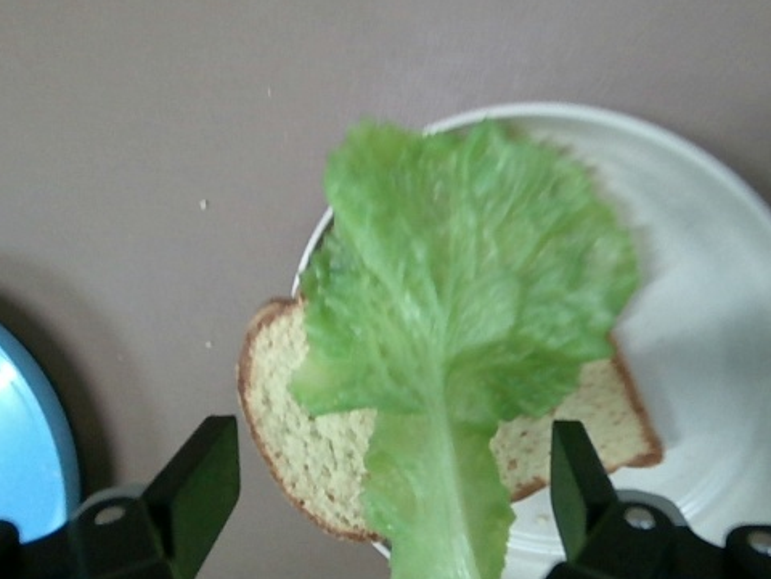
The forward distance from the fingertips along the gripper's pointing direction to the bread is 7 cm.
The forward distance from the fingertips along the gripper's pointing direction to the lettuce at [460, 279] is 5 cm.
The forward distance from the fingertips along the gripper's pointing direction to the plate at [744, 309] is 6 cm.
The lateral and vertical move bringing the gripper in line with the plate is 12 cm to the right and 2 cm up.
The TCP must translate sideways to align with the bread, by 4 cm to the left.
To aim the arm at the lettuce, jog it 2 cm to the right and 3 cm up.
